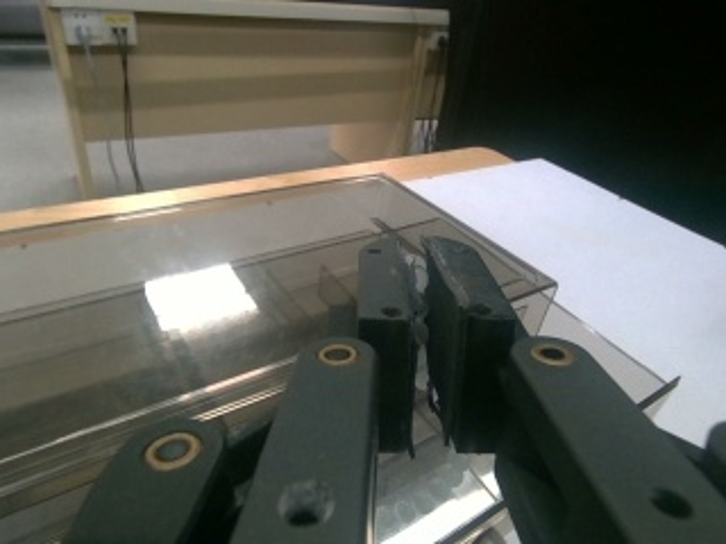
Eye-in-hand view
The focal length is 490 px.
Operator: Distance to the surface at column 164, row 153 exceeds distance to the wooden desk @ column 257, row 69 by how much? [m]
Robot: 0.68m
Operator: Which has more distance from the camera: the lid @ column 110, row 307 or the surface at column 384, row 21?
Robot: the surface at column 384, row 21
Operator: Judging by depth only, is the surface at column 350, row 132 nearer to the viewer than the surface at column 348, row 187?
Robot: nope
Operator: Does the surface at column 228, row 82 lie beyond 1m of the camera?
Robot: yep
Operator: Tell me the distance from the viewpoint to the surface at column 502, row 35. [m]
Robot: 1.29m
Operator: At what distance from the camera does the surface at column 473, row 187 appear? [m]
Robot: 0.56m
